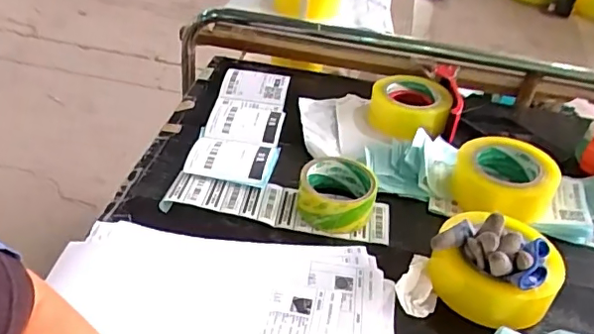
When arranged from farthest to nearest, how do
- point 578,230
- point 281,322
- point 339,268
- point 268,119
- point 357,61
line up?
point 357,61 → point 268,119 → point 578,230 → point 339,268 → point 281,322

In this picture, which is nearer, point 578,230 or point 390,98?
point 578,230

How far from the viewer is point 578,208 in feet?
2.274

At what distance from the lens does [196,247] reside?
0.590 meters

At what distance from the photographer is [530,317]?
1.768 ft

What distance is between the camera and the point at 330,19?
3.307 ft

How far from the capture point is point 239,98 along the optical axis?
2.786 ft

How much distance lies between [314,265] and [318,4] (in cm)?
60.2

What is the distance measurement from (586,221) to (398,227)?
0.739 feet

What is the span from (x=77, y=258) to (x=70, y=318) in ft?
0.893

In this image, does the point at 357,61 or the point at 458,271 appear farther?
the point at 357,61

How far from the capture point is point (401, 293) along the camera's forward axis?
1.809ft

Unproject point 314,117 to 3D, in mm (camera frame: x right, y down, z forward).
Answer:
(27, -74, 829)

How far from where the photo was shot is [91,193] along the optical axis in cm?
181.7

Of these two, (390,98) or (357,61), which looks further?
(357,61)

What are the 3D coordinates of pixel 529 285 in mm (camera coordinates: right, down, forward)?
(224, 115, 538)

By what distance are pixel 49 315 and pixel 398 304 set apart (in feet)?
1.139

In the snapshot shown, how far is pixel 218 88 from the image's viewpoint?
0.873 meters

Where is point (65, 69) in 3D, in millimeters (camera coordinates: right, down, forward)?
(-1007, -424, 2411)

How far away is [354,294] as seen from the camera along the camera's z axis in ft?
1.818

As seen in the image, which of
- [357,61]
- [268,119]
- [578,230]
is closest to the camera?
[578,230]

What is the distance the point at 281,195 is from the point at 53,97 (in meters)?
1.718

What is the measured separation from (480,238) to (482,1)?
87.0cm
